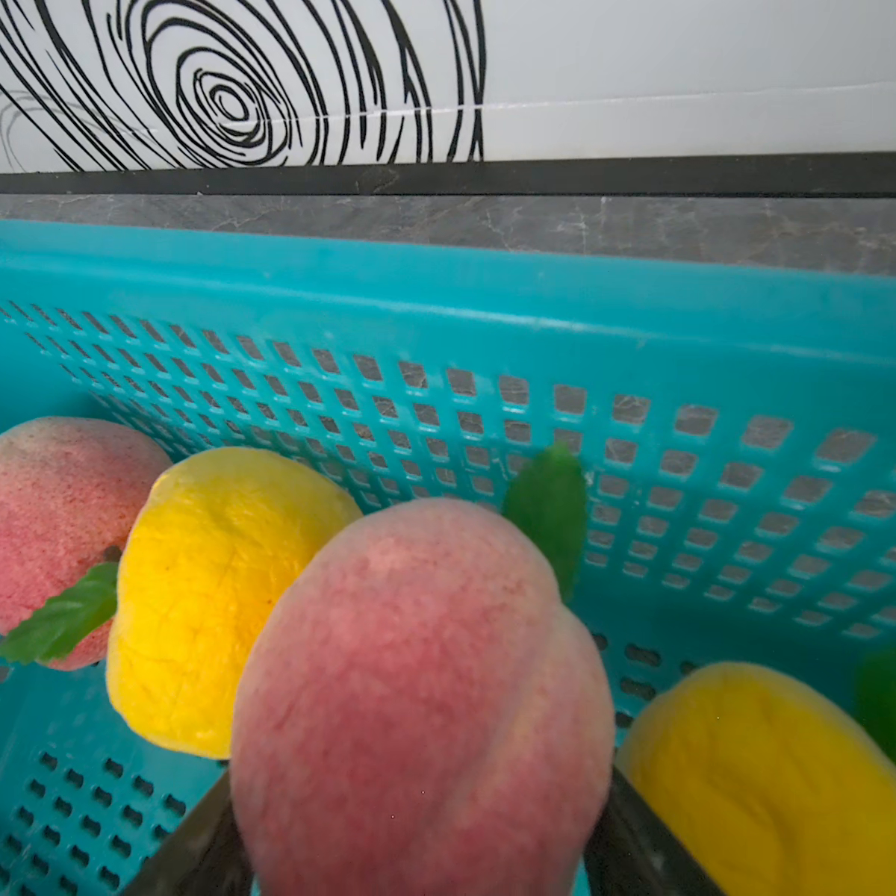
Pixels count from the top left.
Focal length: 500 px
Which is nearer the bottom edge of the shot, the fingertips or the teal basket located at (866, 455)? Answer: the fingertips
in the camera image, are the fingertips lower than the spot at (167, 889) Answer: no
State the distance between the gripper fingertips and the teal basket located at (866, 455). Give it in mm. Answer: 83 millimetres
